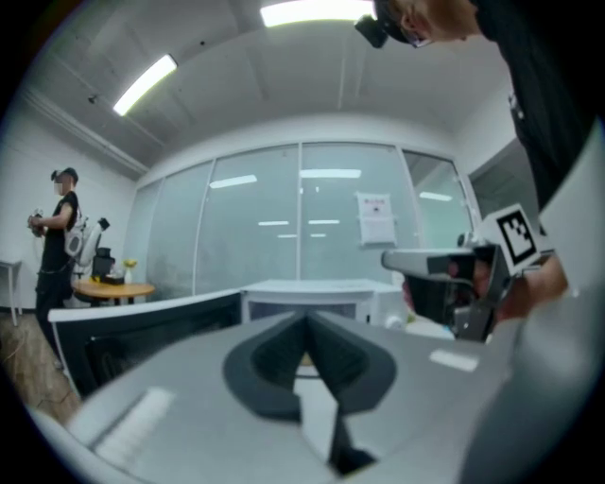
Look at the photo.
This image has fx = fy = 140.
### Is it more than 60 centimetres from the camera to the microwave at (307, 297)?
no

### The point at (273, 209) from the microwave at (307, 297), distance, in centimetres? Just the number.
104.1

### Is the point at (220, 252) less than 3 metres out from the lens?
yes

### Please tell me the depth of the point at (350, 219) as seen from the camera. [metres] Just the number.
1.160

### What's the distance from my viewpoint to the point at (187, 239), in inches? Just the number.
50.3

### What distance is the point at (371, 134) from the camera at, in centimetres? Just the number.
130.6

